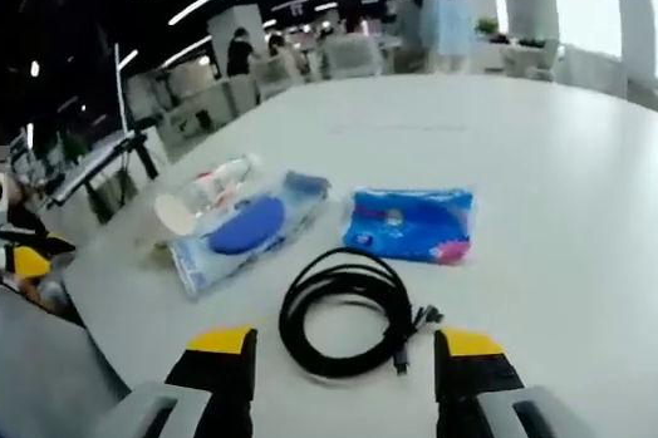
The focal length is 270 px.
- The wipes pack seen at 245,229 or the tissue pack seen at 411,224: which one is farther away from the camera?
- the wipes pack
